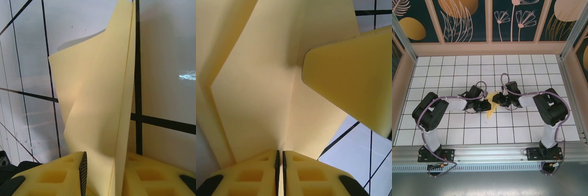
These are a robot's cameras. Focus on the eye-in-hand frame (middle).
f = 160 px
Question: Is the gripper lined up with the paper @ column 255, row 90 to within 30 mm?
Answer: nope

